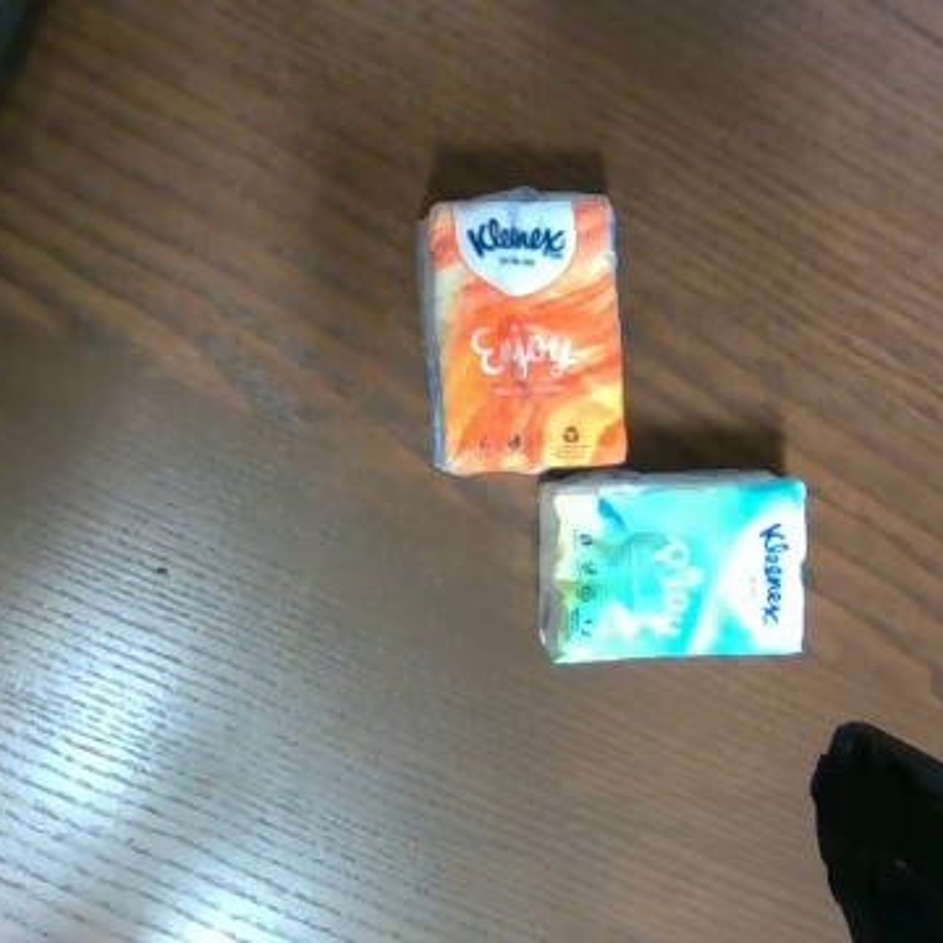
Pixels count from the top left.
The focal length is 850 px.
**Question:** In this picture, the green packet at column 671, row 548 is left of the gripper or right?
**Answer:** right

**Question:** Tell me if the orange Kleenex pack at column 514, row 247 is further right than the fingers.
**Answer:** yes

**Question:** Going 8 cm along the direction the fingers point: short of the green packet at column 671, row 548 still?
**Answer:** yes

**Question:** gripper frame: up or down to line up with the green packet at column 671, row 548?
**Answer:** down

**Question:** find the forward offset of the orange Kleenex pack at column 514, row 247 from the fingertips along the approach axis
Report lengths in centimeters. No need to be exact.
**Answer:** approx. 16 cm

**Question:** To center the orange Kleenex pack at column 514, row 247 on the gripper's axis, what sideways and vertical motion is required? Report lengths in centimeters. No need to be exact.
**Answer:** 3 cm right; 3 cm up

